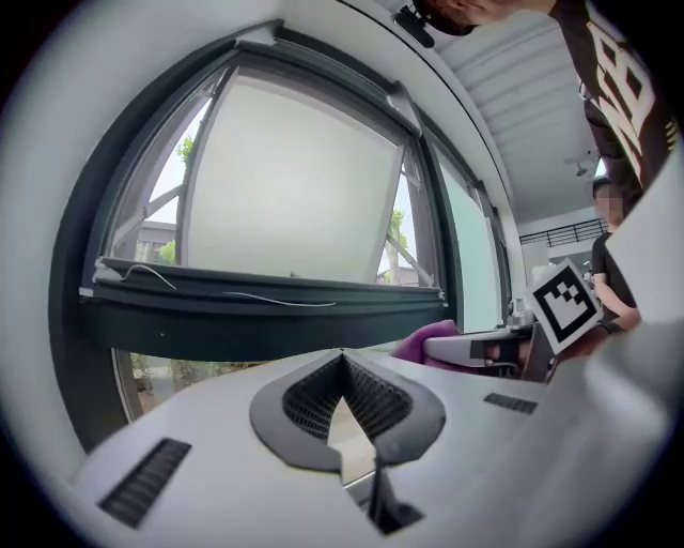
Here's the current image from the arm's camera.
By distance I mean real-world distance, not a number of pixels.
If I drew a straight line from the spot at [424, 379] to the spot at [452, 152], how long would it be? No need to be exact. Reply in plain English. Answer: Roughly 191 cm.
If I drew a straight line from the spot at [309, 322] to the spot at [213, 277], how long would it be? No need to be exact. Reply in plain English. Answer: Roughly 15 cm.
If I drew a straight line from the spot at [485, 230] to the spot at [276, 212], how long would it be? No need to be exact. Reply in plain English. Answer: Roughly 188 cm.
Is the spot at [309, 322] further away from the camera than the spot at [485, 230]? Answer: no
Judge whether the spot at [213, 277] lies more than 8 cm away from the camera. Answer: yes
Estimate the camera's range to the spot at [424, 379]. No need to be exact. Reply in plain English. Answer: Roughly 6 cm from the viewpoint.
